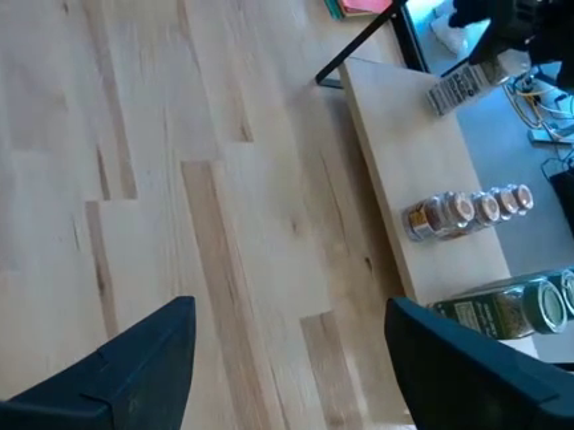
The width across the jar located at (437, 216) works out to 0.047 meters.
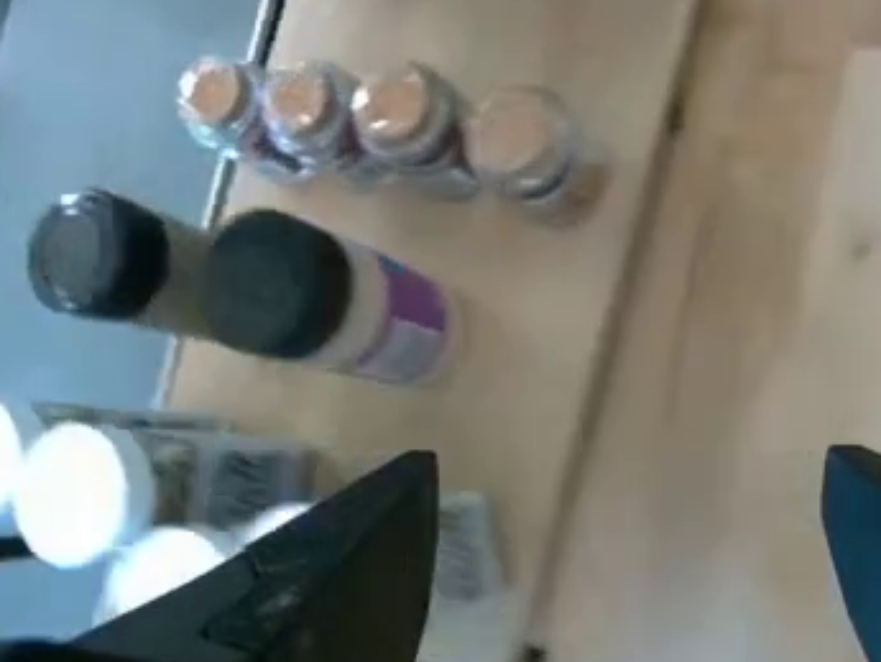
The width across the black cap located at (277, 284) works out to 0.044 meters.
